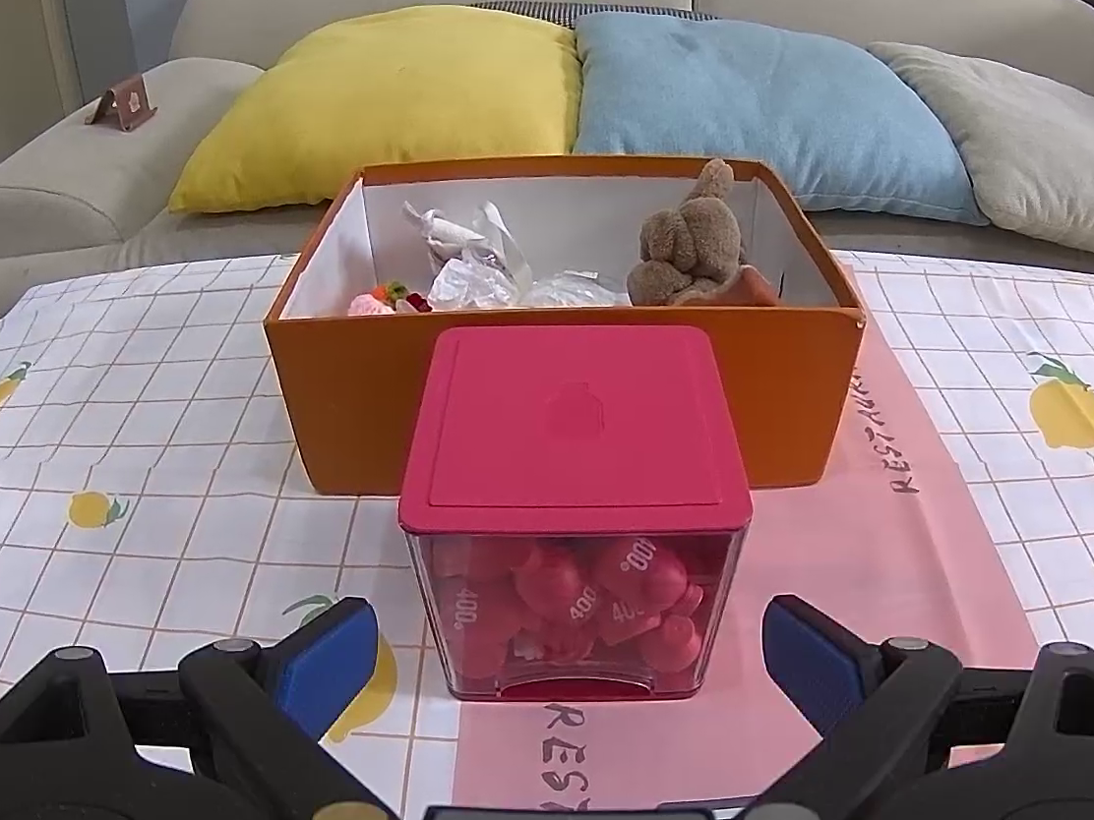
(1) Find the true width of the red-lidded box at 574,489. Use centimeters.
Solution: 11.6
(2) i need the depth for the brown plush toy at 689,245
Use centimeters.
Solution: 36.0
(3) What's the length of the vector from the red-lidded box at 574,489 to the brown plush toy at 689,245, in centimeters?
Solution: 17.2
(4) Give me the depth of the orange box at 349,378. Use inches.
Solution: 13.6
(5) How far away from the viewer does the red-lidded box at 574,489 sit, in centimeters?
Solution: 24.6
